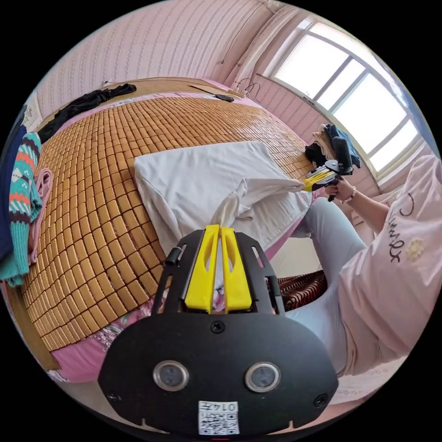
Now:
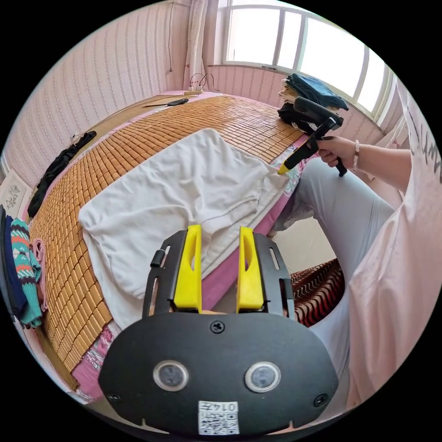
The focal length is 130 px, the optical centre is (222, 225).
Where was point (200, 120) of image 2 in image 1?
[248, 129]
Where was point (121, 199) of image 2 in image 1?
[191, 170]
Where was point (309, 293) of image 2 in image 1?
[302, 287]
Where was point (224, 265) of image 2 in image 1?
[268, 251]
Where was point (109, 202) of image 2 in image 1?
[176, 167]
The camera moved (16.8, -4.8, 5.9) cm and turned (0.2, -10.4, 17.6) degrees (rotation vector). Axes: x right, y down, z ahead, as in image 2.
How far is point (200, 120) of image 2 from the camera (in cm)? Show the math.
Same point in image 1: (248, 129)
Lens distortion: too large to triangulate
Depth by eye ≈ 44.3 cm
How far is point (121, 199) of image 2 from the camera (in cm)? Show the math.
Same point in image 1: (191, 170)
Lens distortion: too large to triangulate
Depth by eye ≈ 23.2 cm
